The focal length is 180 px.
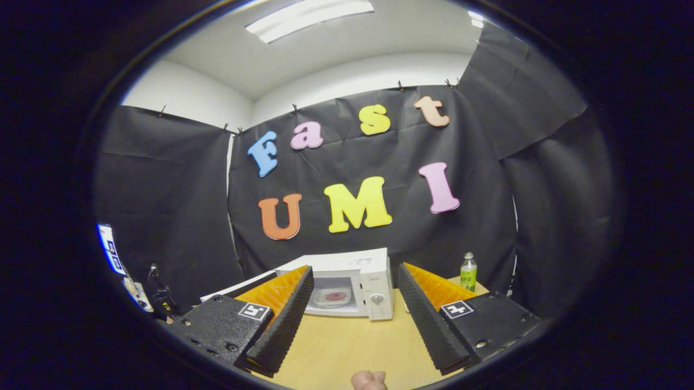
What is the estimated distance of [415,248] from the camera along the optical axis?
2.630 feet

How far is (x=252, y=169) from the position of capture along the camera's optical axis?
103.6cm

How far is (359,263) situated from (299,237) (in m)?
0.501

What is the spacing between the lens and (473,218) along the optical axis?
736 millimetres

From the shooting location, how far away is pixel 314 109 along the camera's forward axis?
3.501 feet

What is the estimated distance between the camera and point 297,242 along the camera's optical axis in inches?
37.14

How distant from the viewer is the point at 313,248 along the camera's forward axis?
0.932 meters

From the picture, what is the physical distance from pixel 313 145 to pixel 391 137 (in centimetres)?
48.0

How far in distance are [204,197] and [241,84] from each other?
1.716 m

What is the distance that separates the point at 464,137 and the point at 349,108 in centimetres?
78.1

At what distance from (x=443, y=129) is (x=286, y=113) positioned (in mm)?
1117

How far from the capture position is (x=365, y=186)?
0.938 metres

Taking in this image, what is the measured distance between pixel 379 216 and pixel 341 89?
1304 millimetres

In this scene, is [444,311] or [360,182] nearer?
[444,311]

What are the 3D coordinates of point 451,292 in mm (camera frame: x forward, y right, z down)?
(85, 69, 73)

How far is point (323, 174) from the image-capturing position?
0.996 meters

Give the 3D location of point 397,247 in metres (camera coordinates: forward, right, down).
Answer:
(0.829, 0.246, 0.287)

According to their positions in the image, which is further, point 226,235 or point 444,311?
point 226,235

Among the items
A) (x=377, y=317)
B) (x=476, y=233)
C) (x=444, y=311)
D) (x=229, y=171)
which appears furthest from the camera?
(x=229, y=171)

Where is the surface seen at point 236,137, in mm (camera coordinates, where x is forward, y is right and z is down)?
(1034, -855, -516)

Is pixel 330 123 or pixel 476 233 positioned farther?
pixel 330 123

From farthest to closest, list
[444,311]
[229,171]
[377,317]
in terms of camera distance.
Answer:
[229,171], [377,317], [444,311]

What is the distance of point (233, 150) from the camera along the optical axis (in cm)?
102.7
